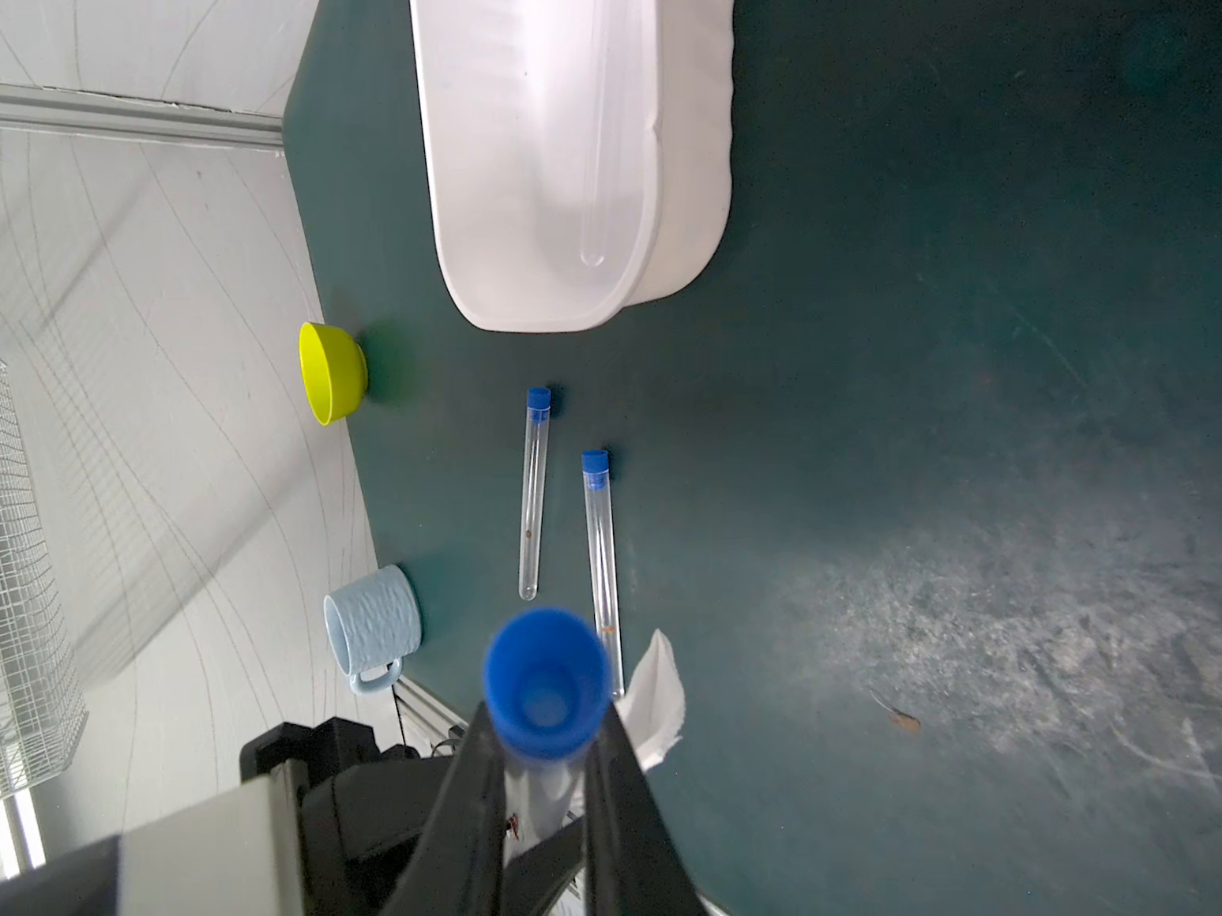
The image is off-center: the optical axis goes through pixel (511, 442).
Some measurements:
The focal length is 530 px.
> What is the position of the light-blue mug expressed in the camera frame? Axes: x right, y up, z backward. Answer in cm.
(-18.7, -19.0, -59.7)
